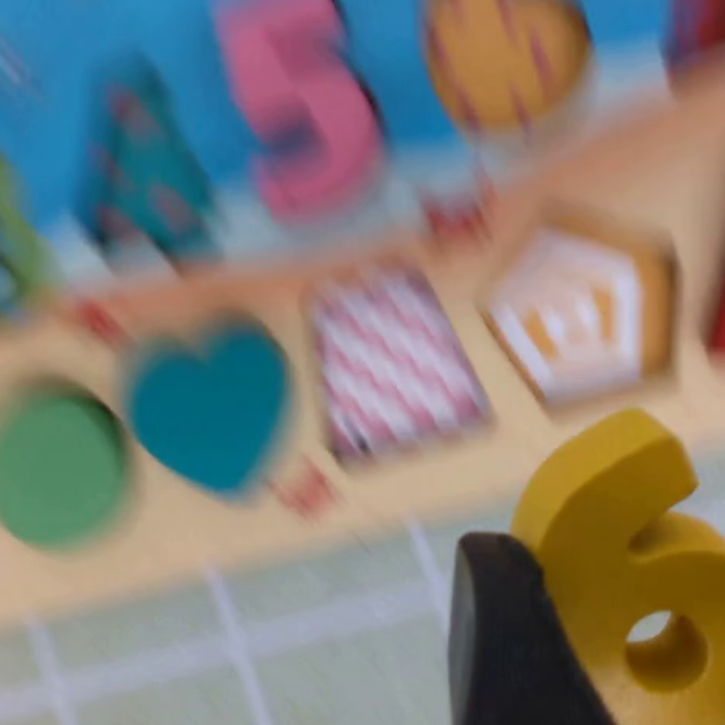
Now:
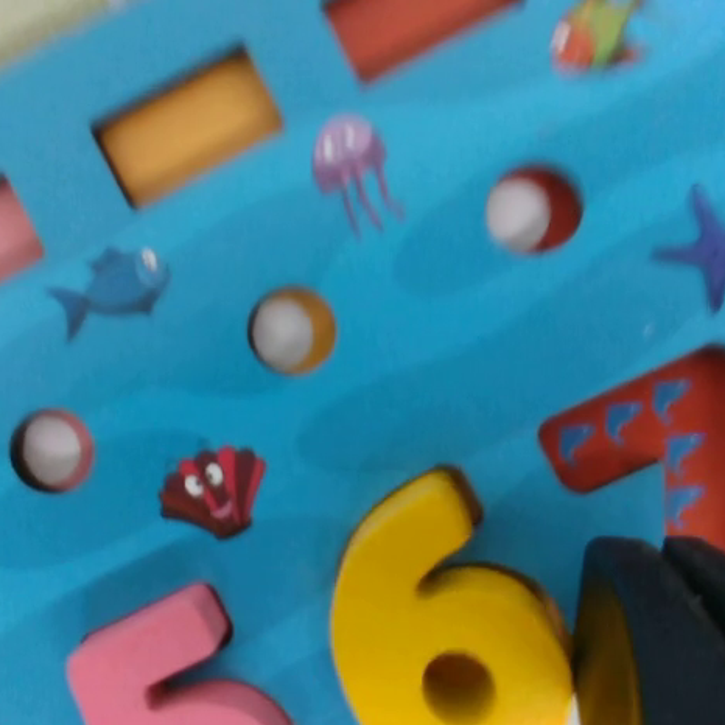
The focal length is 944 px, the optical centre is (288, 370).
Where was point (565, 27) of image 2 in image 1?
out of view
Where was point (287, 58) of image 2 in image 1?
out of view
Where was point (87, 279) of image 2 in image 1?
out of view
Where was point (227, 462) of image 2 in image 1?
out of view
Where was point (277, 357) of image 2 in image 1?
out of view
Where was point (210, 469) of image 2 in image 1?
out of view
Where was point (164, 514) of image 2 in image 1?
out of view
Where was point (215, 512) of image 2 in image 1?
out of view
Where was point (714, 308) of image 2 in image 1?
out of view
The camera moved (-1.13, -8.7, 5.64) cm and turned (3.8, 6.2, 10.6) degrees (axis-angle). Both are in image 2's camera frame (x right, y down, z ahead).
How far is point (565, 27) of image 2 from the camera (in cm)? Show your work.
Match in image 1: out of view, so can't triangulate
Depth by eye ~ 12.9 cm
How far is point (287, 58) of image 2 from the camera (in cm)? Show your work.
Match in image 1: out of view, so can't triangulate
Depth by eye ~ 13.3 cm
